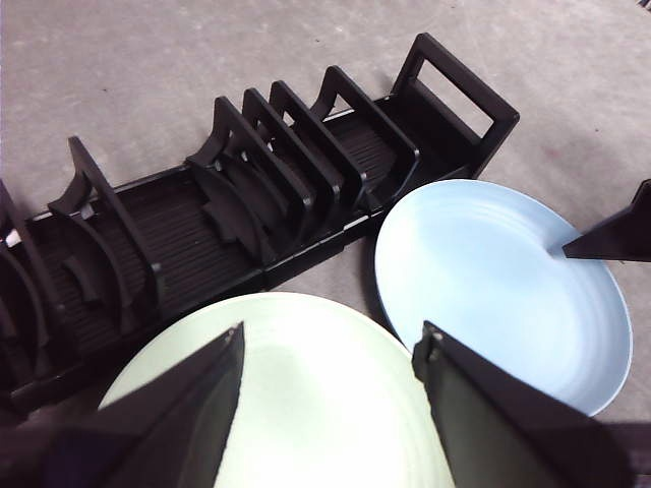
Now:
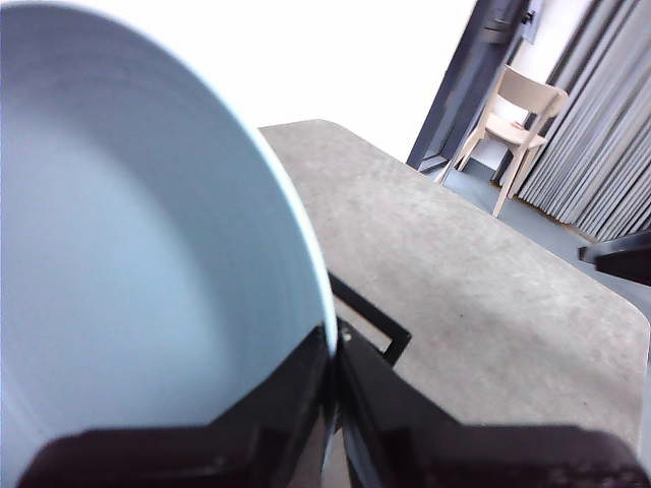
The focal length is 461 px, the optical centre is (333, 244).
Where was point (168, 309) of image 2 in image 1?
out of view
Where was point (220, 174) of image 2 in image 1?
out of view
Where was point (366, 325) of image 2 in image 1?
[472, 121]
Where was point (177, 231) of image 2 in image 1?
out of view
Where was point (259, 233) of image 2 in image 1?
out of view
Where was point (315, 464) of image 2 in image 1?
on the gripper
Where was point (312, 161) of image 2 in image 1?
out of view
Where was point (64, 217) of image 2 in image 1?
out of view
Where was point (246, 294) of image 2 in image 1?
out of view
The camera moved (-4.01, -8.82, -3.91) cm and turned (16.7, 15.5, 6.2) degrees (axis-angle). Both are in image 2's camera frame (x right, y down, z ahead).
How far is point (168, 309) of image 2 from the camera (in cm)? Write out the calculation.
Same point in image 1: out of view, so can't triangulate
Estimated depth ≈ 16.7 cm
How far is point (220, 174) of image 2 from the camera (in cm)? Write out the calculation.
Same point in image 1: out of view, so can't triangulate
Estimated depth ≈ 14.4 cm
